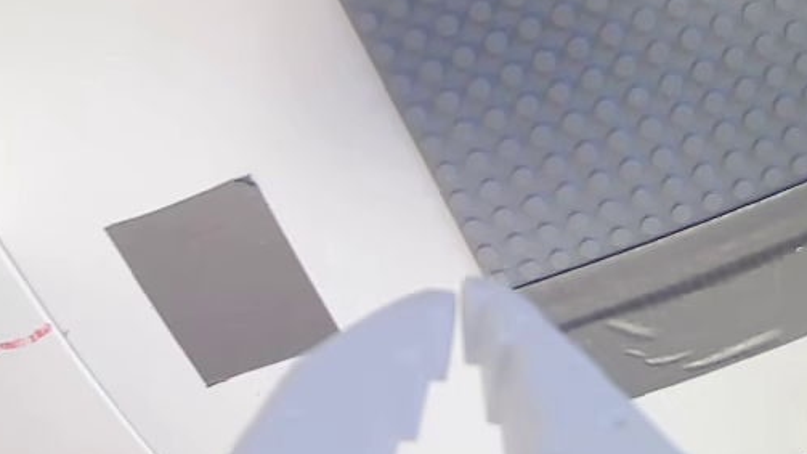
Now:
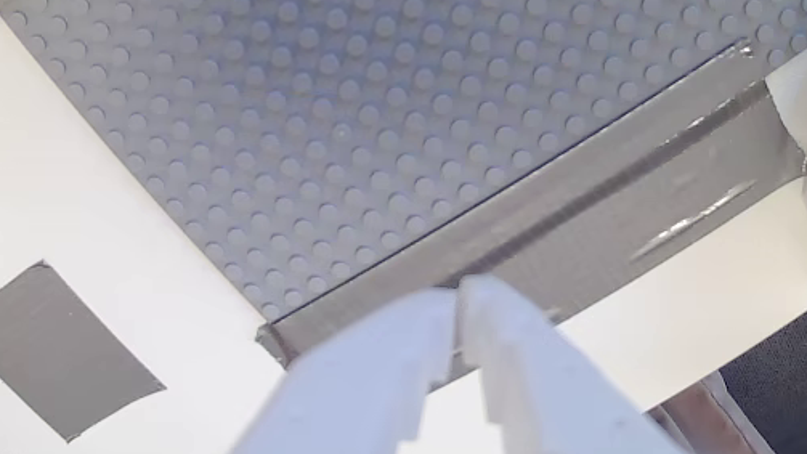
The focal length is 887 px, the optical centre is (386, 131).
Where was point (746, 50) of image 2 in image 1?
out of view
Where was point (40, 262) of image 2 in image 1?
[245, 177]
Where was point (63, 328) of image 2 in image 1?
[249, 257]
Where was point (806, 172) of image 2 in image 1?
out of view
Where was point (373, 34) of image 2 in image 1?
out of view
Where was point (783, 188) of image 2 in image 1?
out of view
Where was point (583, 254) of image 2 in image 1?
out of view
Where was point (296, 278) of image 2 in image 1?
[539, 248]
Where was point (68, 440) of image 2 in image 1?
[208, 384]
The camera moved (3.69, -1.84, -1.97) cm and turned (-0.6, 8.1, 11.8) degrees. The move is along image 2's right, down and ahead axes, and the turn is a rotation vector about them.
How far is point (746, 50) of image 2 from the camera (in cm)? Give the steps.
Same point in image 1: out of view, so can't triangulate
Depth ~ 21.1 cm
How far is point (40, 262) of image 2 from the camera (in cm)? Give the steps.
Same point in image 1: (245, 177)
Lens distortion: too large to triangulate
Depth ~ 23.4 cm
